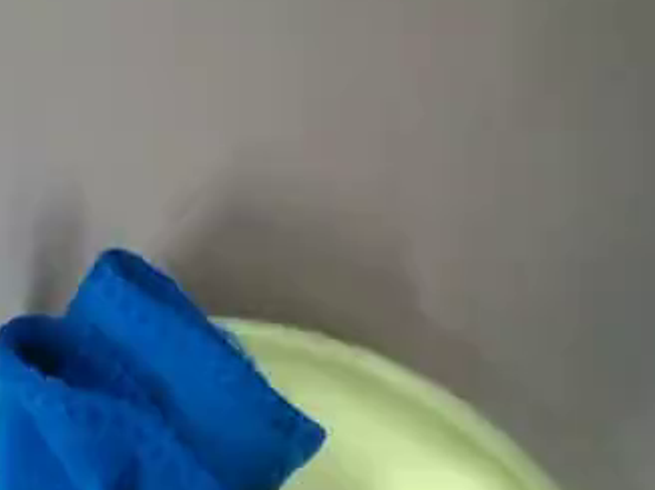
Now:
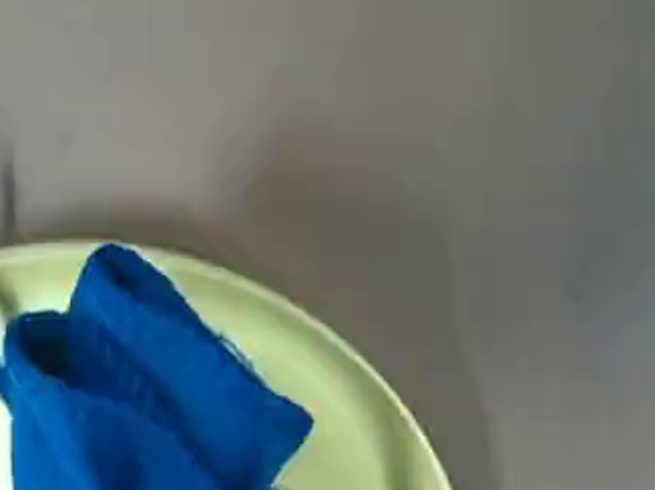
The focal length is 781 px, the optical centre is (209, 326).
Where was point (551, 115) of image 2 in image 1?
out of view
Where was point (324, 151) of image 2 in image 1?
[459, 237]
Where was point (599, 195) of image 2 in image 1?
out of view
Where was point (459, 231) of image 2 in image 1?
[611, 331]
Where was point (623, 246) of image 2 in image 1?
out of view
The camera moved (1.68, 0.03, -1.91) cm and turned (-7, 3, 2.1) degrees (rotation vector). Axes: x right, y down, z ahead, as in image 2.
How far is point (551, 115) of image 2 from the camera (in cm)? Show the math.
In image 1: out of view, so can't triangulate
Estimated depth ≈ 17.8 cm
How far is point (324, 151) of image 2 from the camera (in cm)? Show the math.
In image 1: (459, 237)
Lens distortion: small
With the camera's turn undone = (459, 237) rotated by (7, -3, -2.1) degrees = (414, 132)
Disparity in x = 414 − 324 = 90 px
Pixels from centre = 414 − 209 = 205 px
Depth = (focal length × move right − pixels from centre × move ahead) ÷ disparity = (781 × 1.68 − 205 × (-1.91)) ÷ 90 = (1312.08 − (-391.55)) ÷ 90 = 1703.63 ÷ 90 = 18.9 cm
